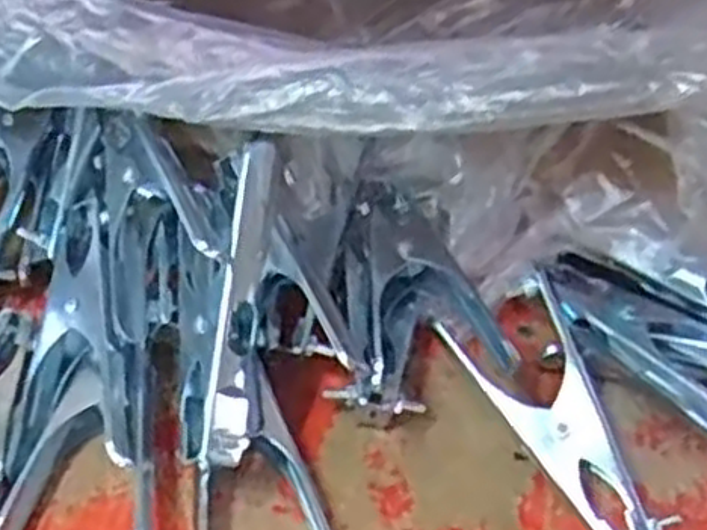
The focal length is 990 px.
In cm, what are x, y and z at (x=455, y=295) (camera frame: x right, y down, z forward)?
(4.5, 1.4, 46.5)

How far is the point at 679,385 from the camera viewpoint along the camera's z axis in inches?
16.92

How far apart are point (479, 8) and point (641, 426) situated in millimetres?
205

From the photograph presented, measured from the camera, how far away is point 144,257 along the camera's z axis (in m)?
0.46

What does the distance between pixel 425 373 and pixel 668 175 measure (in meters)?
0.14

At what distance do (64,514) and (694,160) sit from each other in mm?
305

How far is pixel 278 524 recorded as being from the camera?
1.377 feet

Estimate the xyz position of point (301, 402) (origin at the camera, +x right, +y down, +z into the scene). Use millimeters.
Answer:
(-25, 64, 462)

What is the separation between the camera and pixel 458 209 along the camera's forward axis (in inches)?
19.38

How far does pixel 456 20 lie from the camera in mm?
446

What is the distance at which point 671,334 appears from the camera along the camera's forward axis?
48.1cm

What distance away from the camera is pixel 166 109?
401 millimetres

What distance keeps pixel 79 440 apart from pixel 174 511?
0.06 metres

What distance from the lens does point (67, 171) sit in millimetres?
482

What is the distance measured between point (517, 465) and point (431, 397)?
4.8cm

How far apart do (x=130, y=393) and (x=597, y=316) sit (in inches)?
8.49

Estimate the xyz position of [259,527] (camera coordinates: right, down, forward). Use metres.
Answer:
(-0.041, 0.113, 0.417)

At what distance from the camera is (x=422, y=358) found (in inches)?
18.83
